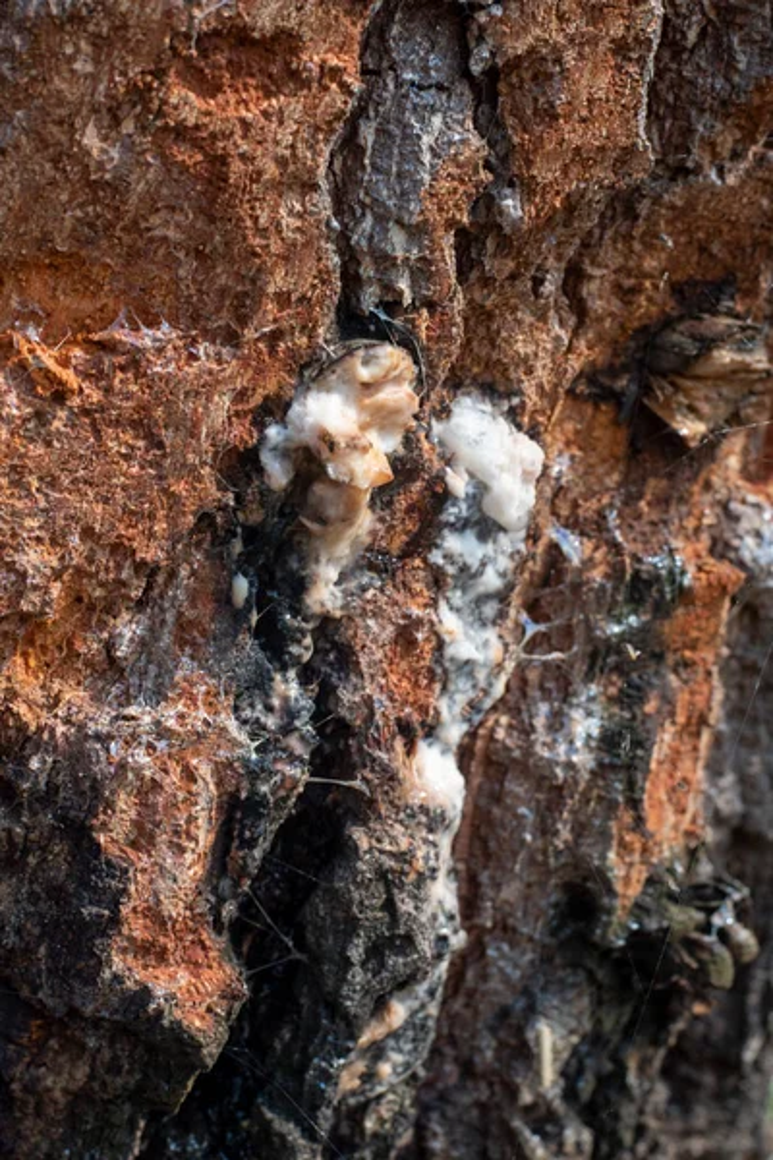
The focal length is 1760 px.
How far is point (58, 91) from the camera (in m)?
0.30
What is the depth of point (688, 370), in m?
0.39
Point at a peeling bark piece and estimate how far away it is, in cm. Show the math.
Position in the image: (710, 376)
Opposite edges: (648, 397), (768, 356)
Apparent size = √((768 − 648)² + (397 − 356)²) = 127 px
True size ≈ 2.8 cm
Depth = focal length × true size / apparent size = 1760 × 2.8 / 127 = 38.8 cm
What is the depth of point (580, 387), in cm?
38.9
